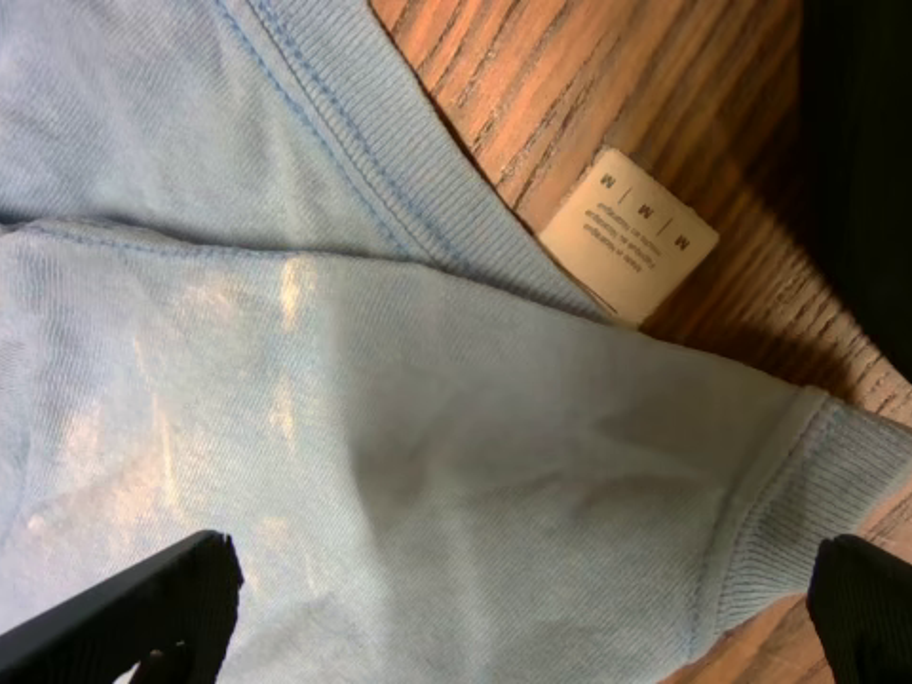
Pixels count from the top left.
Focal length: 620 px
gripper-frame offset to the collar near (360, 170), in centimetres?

Shift 3.2 centimetres to the left, 5.2 centimetres up and 4.8 centimetres forward.

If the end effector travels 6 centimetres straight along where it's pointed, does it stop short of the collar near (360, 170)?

No.

